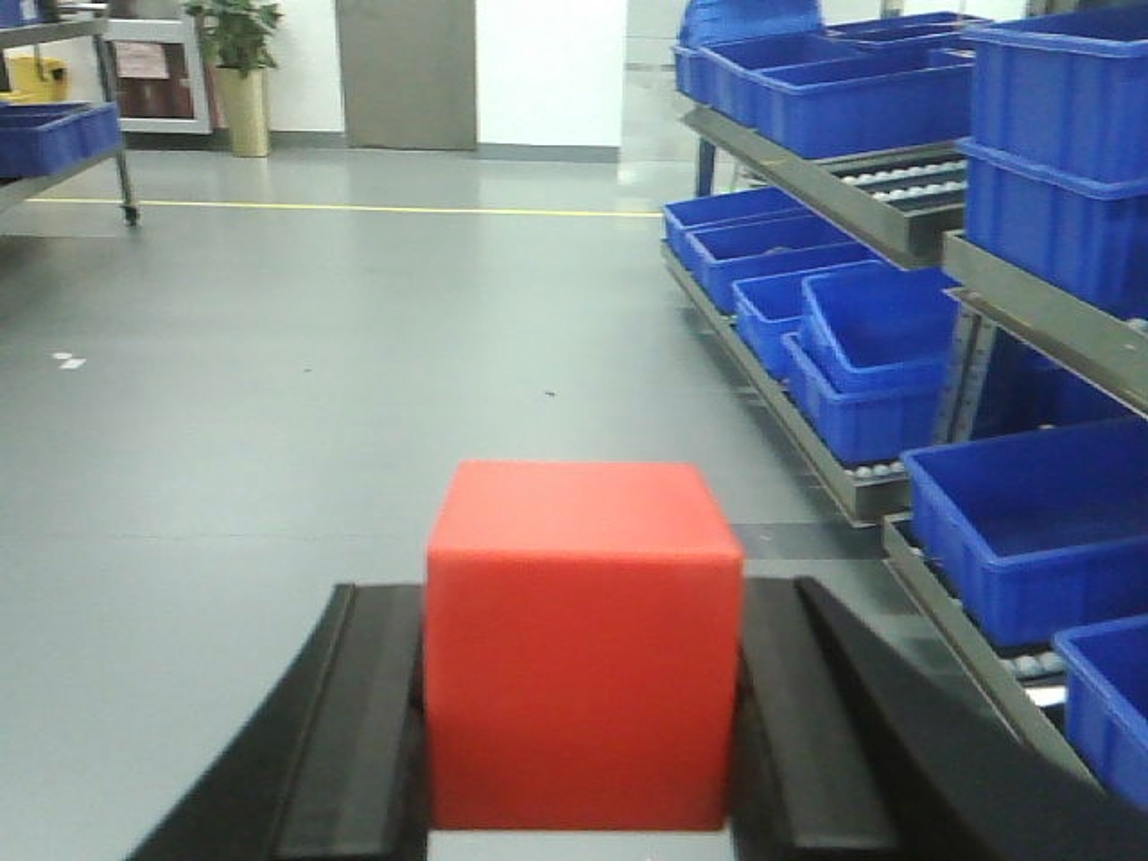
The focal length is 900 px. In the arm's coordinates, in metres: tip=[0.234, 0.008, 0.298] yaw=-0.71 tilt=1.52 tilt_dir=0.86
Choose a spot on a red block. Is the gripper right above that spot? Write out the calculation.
Red block: at (583, 637)
Where the gripper would land: (569, 624)
Gap right in the picture ~ 0.001 m
Gap up in the picture ~ -0.009 m
Picture right, in the arm's axes = (cos(yaw), sin(yaw)) = (cos(-0.71), sin(-0.71)) = (0.758, -0.652)
Picture up, in the arm's axes = (-sin(yaw), cos(yaw)) = (0.652, 0.758)
Move = gap right * picture right + gap up * picture up = 0.001 * (0.758, -0.652) + (-0.009) * (0.652, 0.758) = (-0.005, -0.007) m
New position = tip + move = (0.234, 0.008) + (-0.005, -0.007) = (0.229, 0.001) m
Distance to move = sqrt((-0.005)**2 + (-0.007)**2) = 0.009 m
Lined up (within 0.02 m)? 0.009 < 0.02, so yes
